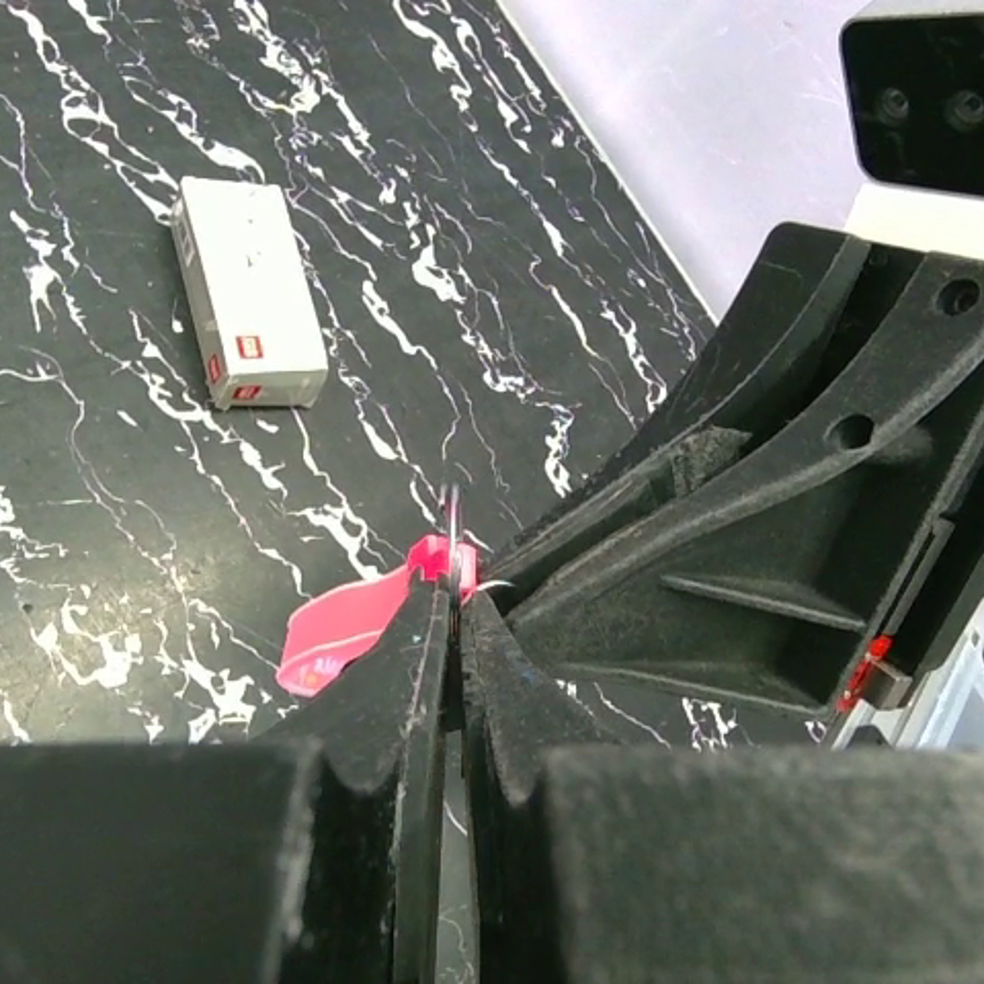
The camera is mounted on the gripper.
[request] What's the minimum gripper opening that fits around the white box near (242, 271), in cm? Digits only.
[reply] 6
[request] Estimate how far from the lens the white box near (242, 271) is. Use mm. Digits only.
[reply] 401
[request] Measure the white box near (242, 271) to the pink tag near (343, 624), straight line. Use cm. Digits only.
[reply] 26
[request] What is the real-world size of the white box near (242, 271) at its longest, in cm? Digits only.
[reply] 12
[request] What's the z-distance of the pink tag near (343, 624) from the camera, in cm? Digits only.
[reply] 20
